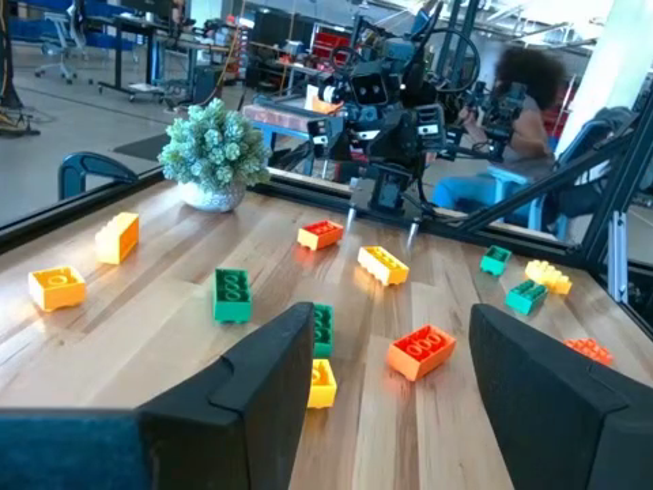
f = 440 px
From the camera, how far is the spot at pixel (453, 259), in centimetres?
About 66.7 cm from the camera.
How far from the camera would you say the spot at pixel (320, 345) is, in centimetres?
Maybe 36.8 cm.
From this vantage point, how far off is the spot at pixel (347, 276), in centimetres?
Roughly 54.5 cm.
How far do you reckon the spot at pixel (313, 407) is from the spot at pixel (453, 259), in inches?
They're about 16.0 in apart.
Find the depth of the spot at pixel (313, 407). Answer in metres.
The depth is 0.332 m.
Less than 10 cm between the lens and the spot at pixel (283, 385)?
yep
